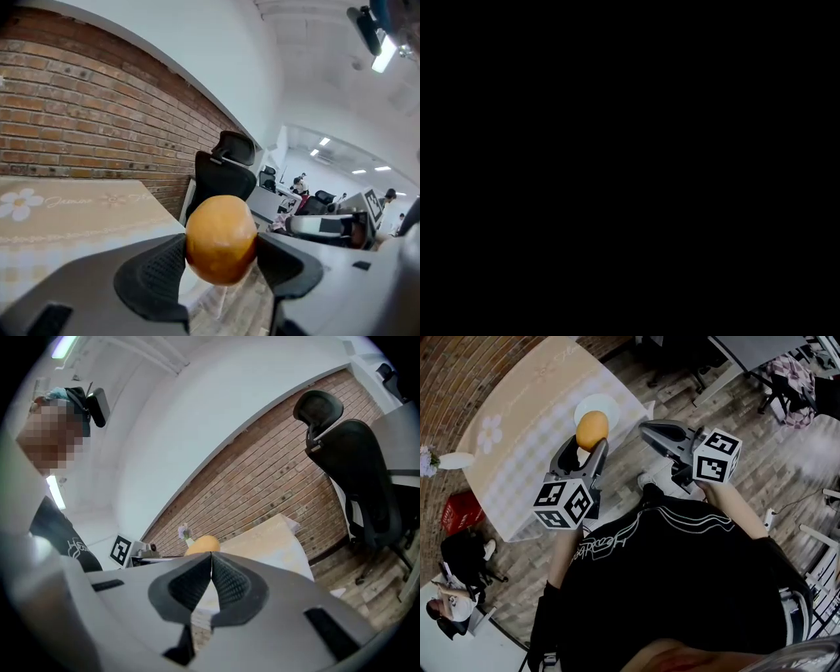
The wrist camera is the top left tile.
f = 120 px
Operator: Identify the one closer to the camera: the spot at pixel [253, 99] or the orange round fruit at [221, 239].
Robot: The orange round fruit at [221, 239] is nearer the lens.
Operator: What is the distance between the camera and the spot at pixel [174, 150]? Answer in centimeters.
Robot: 93.1 centimeters.
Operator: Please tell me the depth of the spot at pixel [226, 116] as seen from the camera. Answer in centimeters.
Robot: Estimated at 126.0 centimeters.
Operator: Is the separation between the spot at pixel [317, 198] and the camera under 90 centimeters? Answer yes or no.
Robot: No.
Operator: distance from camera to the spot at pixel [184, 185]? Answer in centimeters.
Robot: Its depth is about 114.4 centimeters.
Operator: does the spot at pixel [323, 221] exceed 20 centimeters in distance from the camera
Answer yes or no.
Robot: No.
